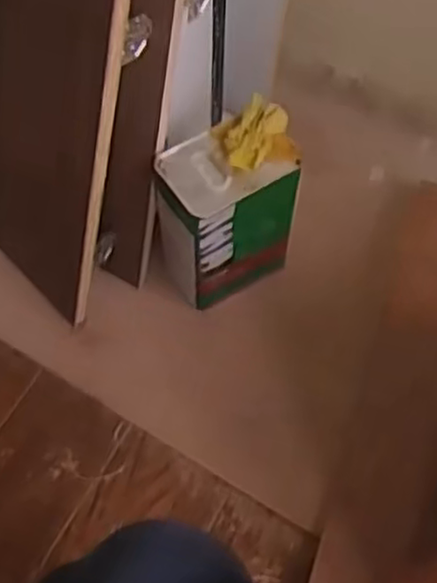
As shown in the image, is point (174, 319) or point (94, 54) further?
point (174, 319)

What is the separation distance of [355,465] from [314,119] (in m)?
0.55

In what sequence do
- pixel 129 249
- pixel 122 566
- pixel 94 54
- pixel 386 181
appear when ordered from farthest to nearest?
1. pixel 386 181
2. pixel 129 249
3. pixel 94 54
4. pixel 122 566

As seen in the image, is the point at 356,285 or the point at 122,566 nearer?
the point at 122,566

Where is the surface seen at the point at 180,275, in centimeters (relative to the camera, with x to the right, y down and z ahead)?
(-5.4, -2.3, 99.7)

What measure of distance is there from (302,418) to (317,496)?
0.331ft

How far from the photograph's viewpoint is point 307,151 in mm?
1142

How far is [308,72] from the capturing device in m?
1.18

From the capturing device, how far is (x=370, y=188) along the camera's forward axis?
3.530ft

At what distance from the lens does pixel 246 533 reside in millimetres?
871

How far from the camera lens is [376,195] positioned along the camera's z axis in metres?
1.06

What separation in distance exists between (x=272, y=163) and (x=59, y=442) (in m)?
0.44

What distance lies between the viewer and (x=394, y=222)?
103.7 centimetres

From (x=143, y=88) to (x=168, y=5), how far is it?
100 millimetres

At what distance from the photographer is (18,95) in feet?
2.74

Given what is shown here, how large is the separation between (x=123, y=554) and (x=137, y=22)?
1.719 feet

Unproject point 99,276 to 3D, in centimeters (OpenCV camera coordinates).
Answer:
(-16.9, -2.2, 99.4)

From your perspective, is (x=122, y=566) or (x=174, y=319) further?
(x=174, y=319)

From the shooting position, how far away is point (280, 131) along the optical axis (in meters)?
0.85

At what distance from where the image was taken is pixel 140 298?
1.01m

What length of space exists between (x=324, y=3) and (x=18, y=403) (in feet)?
2.19

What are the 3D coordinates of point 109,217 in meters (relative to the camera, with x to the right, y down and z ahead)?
(-0.146, -0.099, 0.929)

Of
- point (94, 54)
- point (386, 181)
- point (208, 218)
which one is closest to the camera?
point (94, 54)
